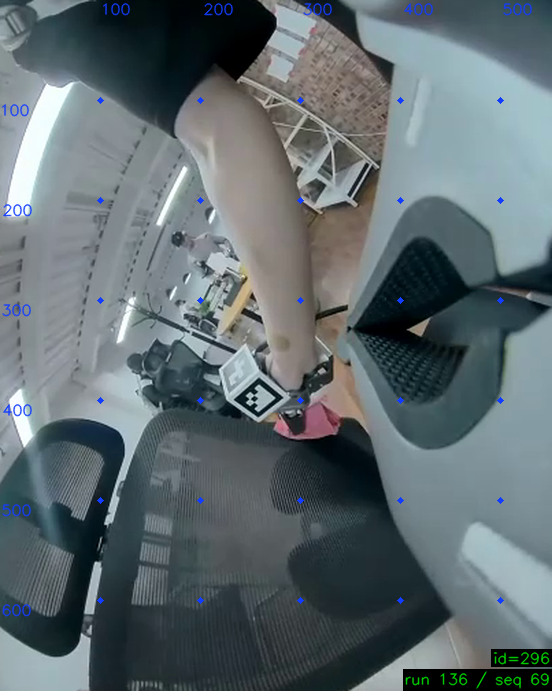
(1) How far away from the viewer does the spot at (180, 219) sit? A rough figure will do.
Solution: 374 centimetres
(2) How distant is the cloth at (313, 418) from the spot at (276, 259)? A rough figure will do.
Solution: 28 centimetres
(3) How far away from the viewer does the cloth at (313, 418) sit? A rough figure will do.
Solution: 37 centimetres
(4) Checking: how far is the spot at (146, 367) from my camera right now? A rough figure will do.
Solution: 143 centimetres
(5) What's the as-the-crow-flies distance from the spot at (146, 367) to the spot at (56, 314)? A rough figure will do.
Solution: 236 centimetres
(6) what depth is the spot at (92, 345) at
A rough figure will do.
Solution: 313 centimetres
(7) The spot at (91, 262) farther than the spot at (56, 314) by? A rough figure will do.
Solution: 39 centimetres
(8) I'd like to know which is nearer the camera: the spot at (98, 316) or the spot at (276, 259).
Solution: the spot at (276, 259)
